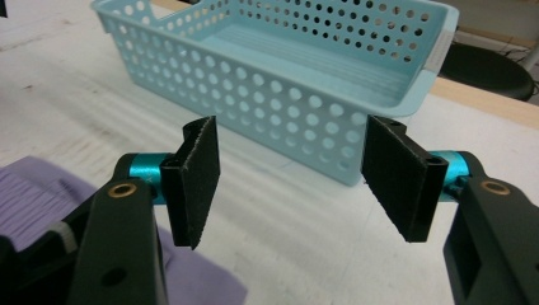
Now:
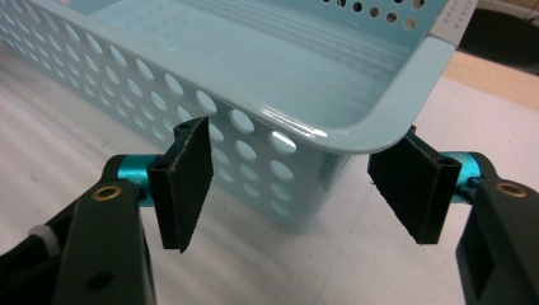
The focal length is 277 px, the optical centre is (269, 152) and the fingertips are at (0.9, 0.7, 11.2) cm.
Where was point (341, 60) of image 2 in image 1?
[362, 84]
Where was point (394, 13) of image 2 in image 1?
[396, 52]
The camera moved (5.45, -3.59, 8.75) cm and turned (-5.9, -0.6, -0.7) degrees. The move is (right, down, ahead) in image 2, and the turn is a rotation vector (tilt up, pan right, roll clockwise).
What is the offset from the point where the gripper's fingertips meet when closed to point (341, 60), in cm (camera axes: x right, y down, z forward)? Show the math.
In image 1: (362, 84)
Lens distortion: small
With the camera's turn undone = (362, 84) rotated by (5.9, 0.6, 0.7) degrees = (369, 54)
Disparity in x = 369 − 341 = 28 px
Pixels from centre = 369 − 269 = 100 px
Depth = (focal length × move right − pixels from centre × move ahead) / disparity = (277 × 5.45 − 100 × 8.75) / 28 = (1509.65 − 875) / 28 = 634.65 / 28 = 22.7 cm
Right of the camera = (x − centre x) × depth / focal length = (341 − 269) × 22.7 / 277 = 5.9 cm
Down from the camera = (y − centre y) × depth / focal length = (60 − 152) × 22.7 / 277 = -7.5 cm
Offset = (right, down, depth) − fingertips = (5.9, -7.5, 22.7) − (0.9, 0.7, 11.2) = (5.0, -8.2, 11.5) cm
Between the fingers? no
